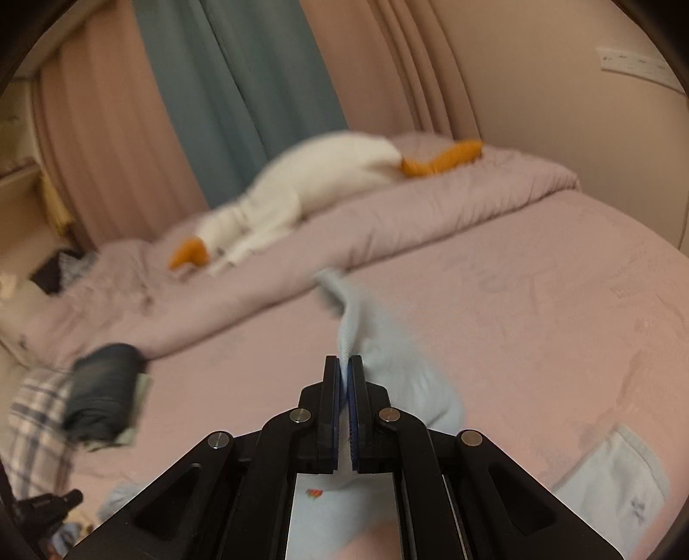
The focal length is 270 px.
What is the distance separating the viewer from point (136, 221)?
1.054 metres

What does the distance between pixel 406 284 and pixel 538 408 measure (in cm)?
28.2

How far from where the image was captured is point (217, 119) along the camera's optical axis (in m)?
0.923

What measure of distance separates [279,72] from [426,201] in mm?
1008

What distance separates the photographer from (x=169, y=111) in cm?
83.6

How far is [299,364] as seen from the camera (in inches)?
14.54

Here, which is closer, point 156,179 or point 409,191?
point 409,191

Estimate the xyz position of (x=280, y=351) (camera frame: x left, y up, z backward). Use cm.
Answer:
(10.1, -8.9, -40.5)

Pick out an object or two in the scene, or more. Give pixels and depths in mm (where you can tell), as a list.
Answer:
- pants [387,365]
- rolled duvet [387,224]: 499 mm

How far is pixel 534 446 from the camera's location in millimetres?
172

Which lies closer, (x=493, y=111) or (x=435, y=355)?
(x=435, y=355)

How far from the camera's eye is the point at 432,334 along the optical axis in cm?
32.9

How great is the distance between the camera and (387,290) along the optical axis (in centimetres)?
43.1

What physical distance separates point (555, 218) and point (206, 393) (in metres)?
0.751

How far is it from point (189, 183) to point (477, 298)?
1320 mm

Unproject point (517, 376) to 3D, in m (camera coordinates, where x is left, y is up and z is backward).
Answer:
(-0.190, -0.089, -0.236)

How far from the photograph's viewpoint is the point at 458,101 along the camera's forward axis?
1.063 m

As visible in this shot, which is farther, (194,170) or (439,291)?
(194,170)
